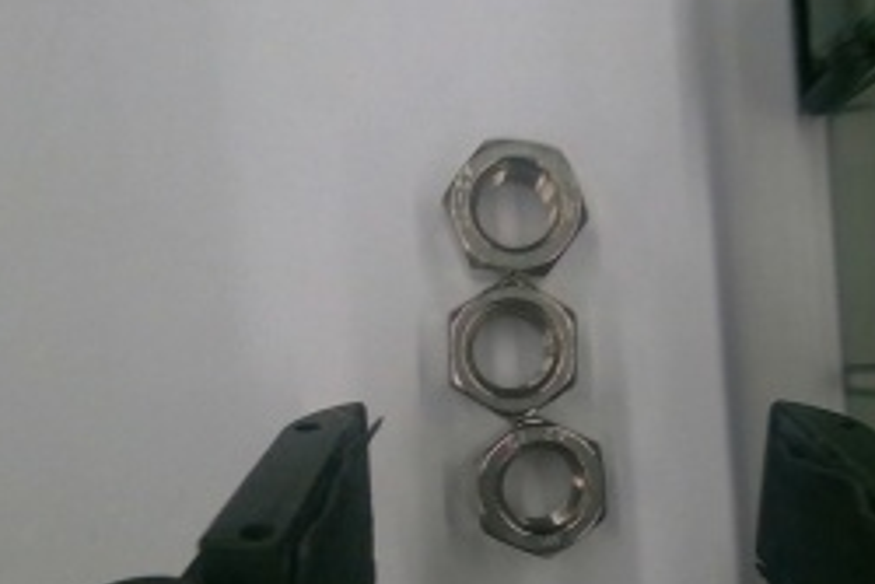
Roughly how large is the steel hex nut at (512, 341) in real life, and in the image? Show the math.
True size ≈ 2.2 cm
Edge pixels: (512, 281), (512, 414)
Size in the image = 414 - 281 = 133 px
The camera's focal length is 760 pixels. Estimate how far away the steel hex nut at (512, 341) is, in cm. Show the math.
Distance = focal length · true size / size in the image = 760 · 2.2 / 133 = 12.6 cm
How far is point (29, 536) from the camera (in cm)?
13.2
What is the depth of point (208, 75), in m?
0.129
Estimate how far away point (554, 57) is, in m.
0.132
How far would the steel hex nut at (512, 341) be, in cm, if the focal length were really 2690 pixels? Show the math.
Distance = focal length · true size / size in the image = 2690 · 2.2 / 133 = 44.5 cm
